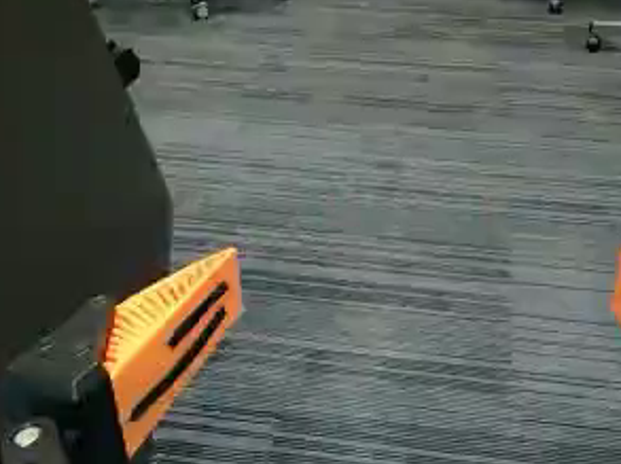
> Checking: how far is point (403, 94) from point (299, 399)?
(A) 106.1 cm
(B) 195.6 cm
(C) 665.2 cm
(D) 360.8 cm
A
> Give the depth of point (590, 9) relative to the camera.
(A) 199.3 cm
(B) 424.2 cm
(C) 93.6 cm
A
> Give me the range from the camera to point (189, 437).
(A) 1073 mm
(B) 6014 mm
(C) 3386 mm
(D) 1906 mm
A
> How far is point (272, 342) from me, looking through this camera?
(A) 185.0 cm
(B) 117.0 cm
B
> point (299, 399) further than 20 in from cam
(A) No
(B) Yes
B
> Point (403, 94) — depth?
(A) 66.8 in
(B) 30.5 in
A
